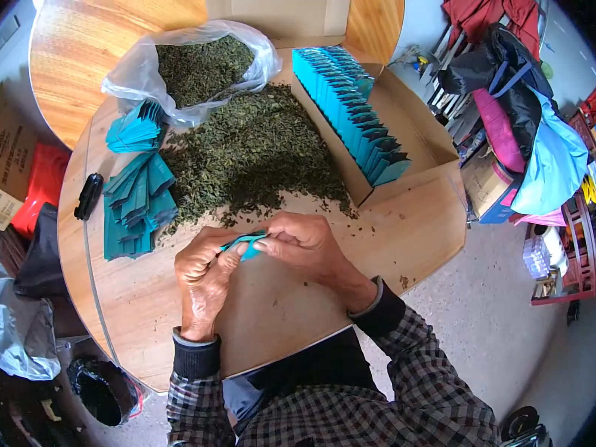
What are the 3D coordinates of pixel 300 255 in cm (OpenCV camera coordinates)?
(0.3, 3.9, 28.1)

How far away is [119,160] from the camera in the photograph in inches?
15.34

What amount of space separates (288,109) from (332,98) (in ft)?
0.389

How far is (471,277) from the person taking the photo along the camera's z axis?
3.954 ft

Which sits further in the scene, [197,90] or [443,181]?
[443,181]

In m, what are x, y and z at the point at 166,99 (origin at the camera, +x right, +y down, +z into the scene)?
(-0.263, -0.257, 0.363)

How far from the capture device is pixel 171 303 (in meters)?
0.335

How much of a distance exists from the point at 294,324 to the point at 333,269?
0.135 meters

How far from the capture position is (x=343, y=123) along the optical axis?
1.131 feet

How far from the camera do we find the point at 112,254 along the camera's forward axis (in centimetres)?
30.2

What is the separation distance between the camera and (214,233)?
0.266 metres

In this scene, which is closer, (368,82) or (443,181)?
(368,82)

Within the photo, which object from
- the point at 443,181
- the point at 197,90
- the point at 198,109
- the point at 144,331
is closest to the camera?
the point at 144,331

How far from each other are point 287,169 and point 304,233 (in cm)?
17.4

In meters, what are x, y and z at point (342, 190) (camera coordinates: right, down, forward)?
(0.083, -0.061, 0.421)

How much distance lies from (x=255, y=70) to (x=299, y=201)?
13.41 inches

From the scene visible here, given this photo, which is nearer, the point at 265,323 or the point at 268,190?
the point at 265,323

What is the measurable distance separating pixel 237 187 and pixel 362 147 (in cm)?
22.2

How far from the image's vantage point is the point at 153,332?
30.9cm

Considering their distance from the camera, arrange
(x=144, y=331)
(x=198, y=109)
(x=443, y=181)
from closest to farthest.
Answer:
(x=144, y=331) → (x=198, y=109) → (x=443, y=181)

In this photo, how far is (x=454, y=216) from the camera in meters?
0.448

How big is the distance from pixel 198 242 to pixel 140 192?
0.181 metres

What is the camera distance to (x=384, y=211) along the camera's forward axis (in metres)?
0.427
